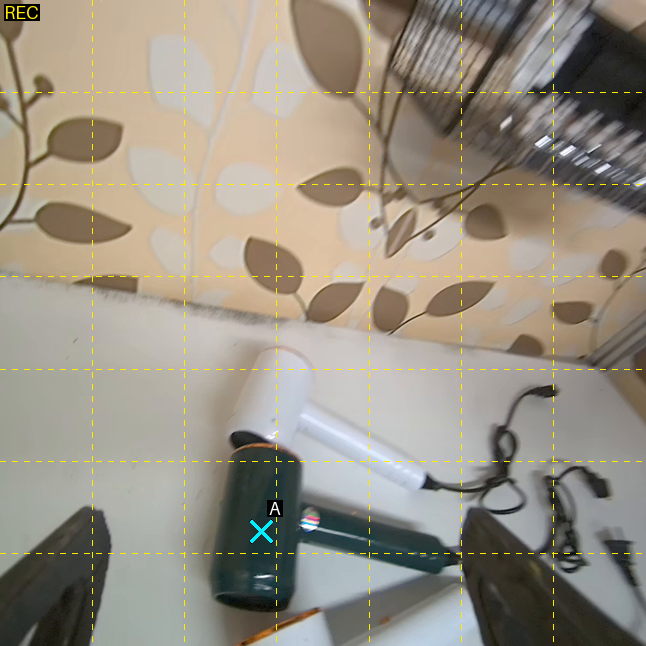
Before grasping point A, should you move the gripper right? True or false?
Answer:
false
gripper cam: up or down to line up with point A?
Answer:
down
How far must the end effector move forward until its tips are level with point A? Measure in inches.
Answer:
about 5.0 inches
